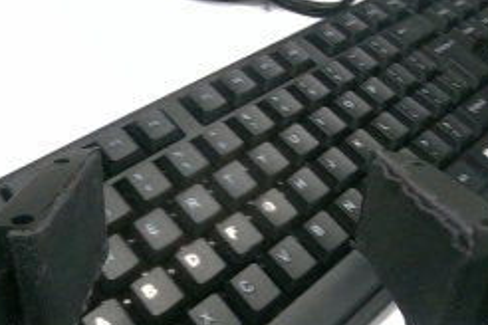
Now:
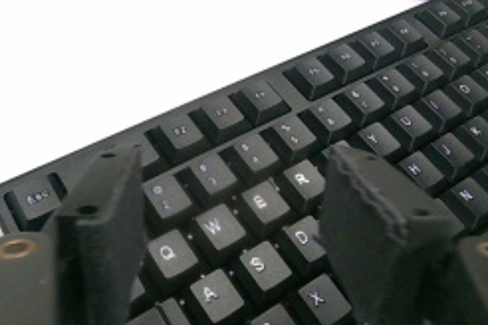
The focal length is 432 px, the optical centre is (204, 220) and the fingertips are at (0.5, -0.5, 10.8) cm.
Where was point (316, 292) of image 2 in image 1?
[207, 312]
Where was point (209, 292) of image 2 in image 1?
[102, 322]
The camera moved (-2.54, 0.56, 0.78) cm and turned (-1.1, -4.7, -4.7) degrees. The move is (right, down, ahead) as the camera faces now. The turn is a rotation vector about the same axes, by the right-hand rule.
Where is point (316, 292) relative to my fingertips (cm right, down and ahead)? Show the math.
In image 1: (207, 312)
Lens distortion: small
With the camera's turn undone = (207, 312) rotated by (1.1, 4.7, 4.7) degrees = (235, 305)
Parallax in x = 235 − 316 = -81 px
Pixels from centre = 235 − 204 = 31 px
Depth = (focal length × move right − pixels from centre × move ahead) ÷ parallax = (432 × (-2.54) − 31 × 0.78) ÷ (-81) = (-1097.28 − 24.18) ÷ (-81) = -1121.46 ÷ (-81) = 13.8 cm
Right of the camera = (x − centre x) × depth ÷ focal length = (316 − 204) × 13.8 ÷ 432 = 3.6 cm
Down from the camera = (y − centre y) × depth ÷ focal length = (292 − 220) × 13.8 ÷ 432 = 2.3 cm
From the fingertips = (right, down, depth) − fingertips = (3.6, 2.3, 13.8) − (0.5, -0.5, 10.8) = (3.1, 2.8, 3.0) cm
Would the fingertips close on that exact spot? no
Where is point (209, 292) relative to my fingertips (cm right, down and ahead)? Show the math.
In image 1: (102, 322)
Lens distortion: small
With the camera's turn undone = (102, 322) rotated by (1.1, 4.7, 4.7) degrees = (132, 305)
Parallax in x = 132 − 209 = -77 px
Pixels from centre = 132 − 204 = -72 px
Depth = (focal length × move right − pixels from centre × move ahead) ÷ parallax = (432 × (-2.54) − (-72) × 0.78) ÷ (-77) = (-1097.28 − (-56.16)) ÷ (-77) = -1041.12 ÷ (-77) = 13.5 cm
Right of the camera = (x − centre x) × depth ÷ focal length = (209 − 204) × 13.5 ÷ 432 = 0.2 cm
Down from the camera = (y − centre y) × depth ÷ focal length = (292 − 220) × 13.5 ÷ 432 = 2.2 cm
From the fingertips = (right, down, depth) − fingertips = (0.2, 2.2, 13.5) − (0.5, -0.5, 10.8) = (-0.3, 2.7, 2.7) cm
Would the fingertips close on that exact spot? no
